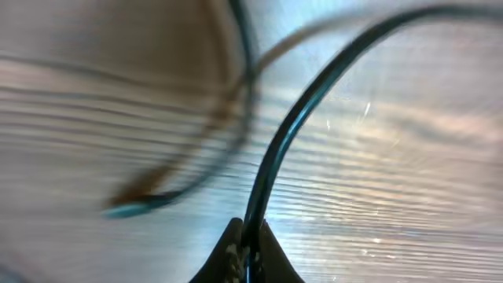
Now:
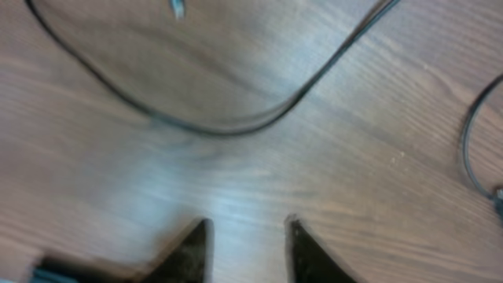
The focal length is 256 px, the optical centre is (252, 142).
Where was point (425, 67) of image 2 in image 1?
[363, 109]
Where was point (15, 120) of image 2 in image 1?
out of view
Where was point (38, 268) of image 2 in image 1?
out of view
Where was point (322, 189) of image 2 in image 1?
out of view
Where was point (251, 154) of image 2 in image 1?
out of view
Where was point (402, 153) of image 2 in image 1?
[374, 237]
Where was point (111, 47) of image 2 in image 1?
out of view
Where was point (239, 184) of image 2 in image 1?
out of view
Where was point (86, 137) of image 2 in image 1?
out of view
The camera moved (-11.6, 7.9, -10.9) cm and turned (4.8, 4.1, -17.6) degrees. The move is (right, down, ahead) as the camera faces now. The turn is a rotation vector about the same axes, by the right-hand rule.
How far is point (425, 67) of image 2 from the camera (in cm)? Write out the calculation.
Match in image 1: (363, 109)
Lens distortion: small
With the camera's turn undone = (363, 109) rotated by (-4.8, -4.1, 17.6) degrees = (343, 162)
Shift in y = 162 - 67 = 95 px
Pixels from centre = 162 - 142 = 20 px
Depth = (focal length · move down - pixels from centre · move ahead) / shift = (256 · 7.9 - 20 · (-10.9)) / 95 = (2022.4 - (-218)) / 95 = 2240.4 / 95 = 23.6 cm
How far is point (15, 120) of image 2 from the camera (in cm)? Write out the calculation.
Match in image 1: out of view, so can't triangulate
Depth ≈ 24.3 cm
